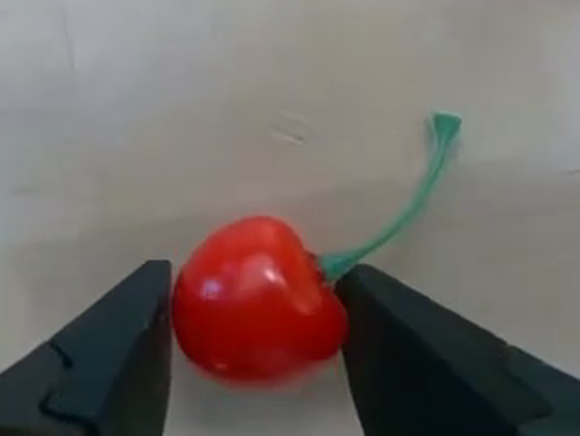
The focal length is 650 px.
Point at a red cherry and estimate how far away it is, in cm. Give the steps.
Location: (257, 309)
Edge pixels: (211, 236), (290, 377)
Span in the image = √((290 - 211)² + (377 - 236)²) = 162 px
Physical span ≈ 2.4 cm
Depth = focal length × physical span / span in the image = 650 × 2.4 / 162 = 9.6 cm
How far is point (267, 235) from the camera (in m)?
0.099
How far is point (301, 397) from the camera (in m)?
0.113
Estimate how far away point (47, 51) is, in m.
0.110
